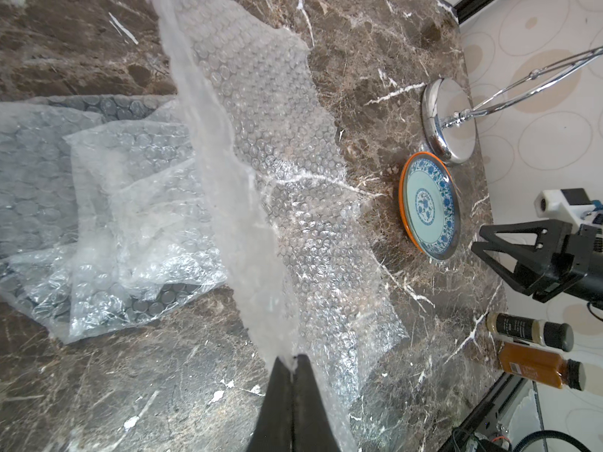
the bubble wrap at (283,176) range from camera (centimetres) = 27.2
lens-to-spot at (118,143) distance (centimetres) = 16.7
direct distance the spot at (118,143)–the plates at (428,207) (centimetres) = 40.2
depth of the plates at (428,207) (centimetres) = 40.5
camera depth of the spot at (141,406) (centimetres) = 18.3
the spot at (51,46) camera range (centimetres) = 17.2
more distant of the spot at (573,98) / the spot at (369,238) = spot at (573,98)
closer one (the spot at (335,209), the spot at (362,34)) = spot at (335,209)
